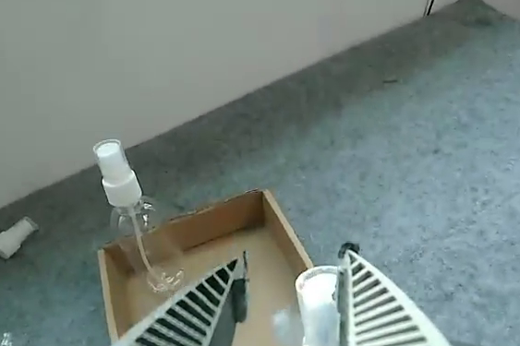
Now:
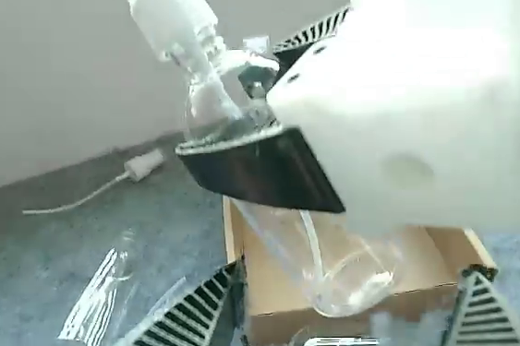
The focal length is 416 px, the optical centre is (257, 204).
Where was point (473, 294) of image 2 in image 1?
on the gripper
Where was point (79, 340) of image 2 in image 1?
out of view
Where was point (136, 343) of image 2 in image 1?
on the gripper
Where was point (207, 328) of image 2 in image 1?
on the gripper
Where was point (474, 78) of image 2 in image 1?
out of view
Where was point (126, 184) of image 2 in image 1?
out of view
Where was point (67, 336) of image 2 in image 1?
out of view
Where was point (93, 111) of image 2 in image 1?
out of view
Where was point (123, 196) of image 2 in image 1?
out of view
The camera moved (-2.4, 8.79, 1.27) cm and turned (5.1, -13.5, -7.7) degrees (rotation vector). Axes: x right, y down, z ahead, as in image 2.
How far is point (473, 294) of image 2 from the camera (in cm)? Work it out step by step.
Match in image 1: it moves with the camera, so can't triangulate
Estimated depth ≈ 9.7 cm
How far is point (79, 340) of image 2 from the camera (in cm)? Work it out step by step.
Match in image 1: out of view, so can't triangulate
Estimated depth ≈ 29.8 cm
